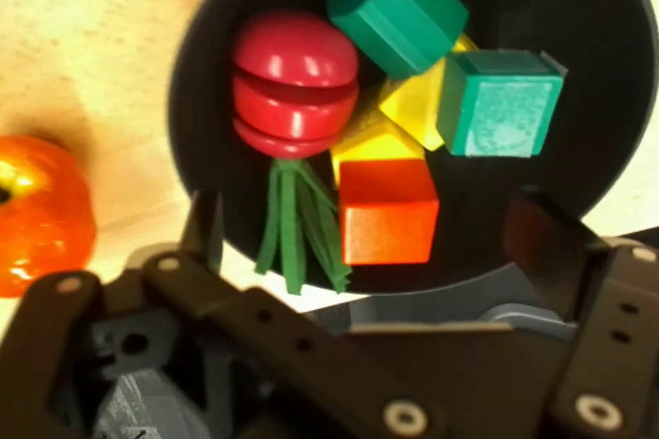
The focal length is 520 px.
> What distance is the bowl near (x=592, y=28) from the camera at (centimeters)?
Approximately 18.4 centimeters
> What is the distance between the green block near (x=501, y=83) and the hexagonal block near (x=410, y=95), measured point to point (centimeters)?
Approximately 4.1 centimeters
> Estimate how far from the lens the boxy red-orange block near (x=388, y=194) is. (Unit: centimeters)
Approximately 20.8 centimeters
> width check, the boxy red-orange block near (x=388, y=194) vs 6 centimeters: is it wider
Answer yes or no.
No
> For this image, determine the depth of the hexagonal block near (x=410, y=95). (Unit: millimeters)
Approximately 215 millimeters
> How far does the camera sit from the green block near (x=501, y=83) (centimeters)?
Approximately 18.2 centimeters
